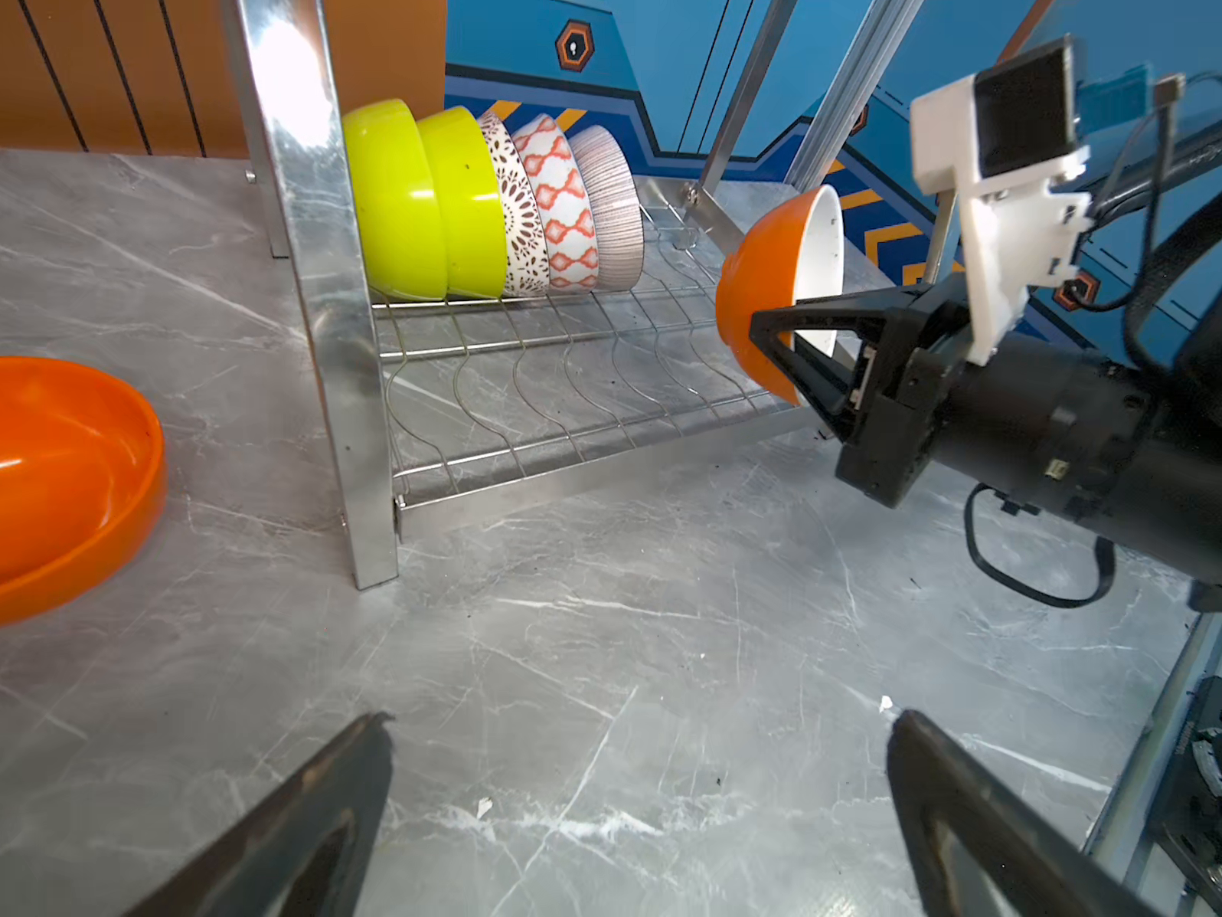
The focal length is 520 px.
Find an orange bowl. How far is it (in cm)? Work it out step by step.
Location: (44, 455)
Edges: (45, 359), (45, 610)
Apparent size = 610 − 359 = 251 px
Actual size ≈ 10.5 cm
Depth = focal length × actual size ÷ apparent size = 520 × 10.5 ÷ 251 = 21.8 cm
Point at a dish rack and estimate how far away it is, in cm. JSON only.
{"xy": [493, 407], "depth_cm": 36.6}
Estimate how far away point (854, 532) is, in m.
0.412
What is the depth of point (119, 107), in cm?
39.2
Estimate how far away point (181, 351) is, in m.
0.312
